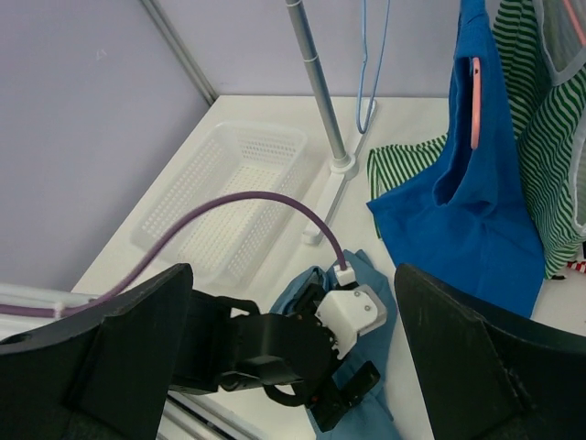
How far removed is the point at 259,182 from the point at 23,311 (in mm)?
550

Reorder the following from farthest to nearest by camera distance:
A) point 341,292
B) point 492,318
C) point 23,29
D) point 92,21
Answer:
point 92,21 > point 23,29 > point 341,292 > point 492,318

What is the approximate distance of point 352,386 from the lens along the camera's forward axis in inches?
15.50

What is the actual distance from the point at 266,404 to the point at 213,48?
83.8 centimetres

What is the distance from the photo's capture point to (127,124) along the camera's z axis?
899 mm

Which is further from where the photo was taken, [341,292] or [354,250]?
[354,250]

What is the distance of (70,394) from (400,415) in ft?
1.559

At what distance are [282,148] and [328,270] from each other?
288mm

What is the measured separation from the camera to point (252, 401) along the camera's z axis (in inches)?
20.92

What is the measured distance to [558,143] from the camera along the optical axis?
0.351m

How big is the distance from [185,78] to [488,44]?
918 mm

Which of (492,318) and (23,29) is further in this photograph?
(23,29)

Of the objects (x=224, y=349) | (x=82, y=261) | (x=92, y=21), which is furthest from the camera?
(x=82, y=261)

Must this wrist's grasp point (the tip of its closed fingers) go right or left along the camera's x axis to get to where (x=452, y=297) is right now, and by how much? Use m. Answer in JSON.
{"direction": "right", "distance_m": 0.047}

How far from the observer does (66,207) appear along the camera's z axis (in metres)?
0.815

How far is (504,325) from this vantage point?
8.1 centimetres

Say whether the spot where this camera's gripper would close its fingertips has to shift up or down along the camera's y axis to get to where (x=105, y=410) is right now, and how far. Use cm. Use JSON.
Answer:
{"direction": "down", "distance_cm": 2.4}

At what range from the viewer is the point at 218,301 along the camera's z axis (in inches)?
13.45

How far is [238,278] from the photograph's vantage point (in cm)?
62.9

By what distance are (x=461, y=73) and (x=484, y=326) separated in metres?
0.270

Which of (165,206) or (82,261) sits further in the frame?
(82,261)

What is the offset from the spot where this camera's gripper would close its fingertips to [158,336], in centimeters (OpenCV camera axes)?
(-4.2, 1.7, -3.6)

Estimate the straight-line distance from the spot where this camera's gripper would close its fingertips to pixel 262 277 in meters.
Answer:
0.512

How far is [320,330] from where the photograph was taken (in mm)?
314

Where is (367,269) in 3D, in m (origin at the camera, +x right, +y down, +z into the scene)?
(0.112, 0.073, 0.567)

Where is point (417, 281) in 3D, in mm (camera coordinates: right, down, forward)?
(42, 20, 123)

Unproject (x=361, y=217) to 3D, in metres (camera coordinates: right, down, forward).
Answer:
(0.116, -0.011, 0.648)
